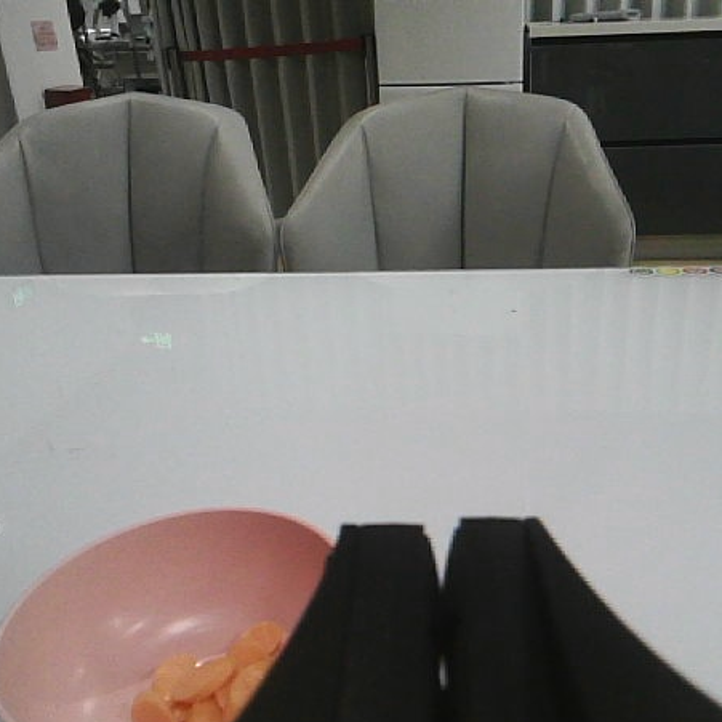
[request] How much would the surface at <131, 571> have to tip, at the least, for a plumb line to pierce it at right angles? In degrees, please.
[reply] About 65°
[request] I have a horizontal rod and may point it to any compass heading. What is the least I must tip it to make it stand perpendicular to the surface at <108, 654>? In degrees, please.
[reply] About 42°
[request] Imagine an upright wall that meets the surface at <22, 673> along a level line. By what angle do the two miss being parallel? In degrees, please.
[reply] About 16°
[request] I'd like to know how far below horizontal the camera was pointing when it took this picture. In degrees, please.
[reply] About 24°
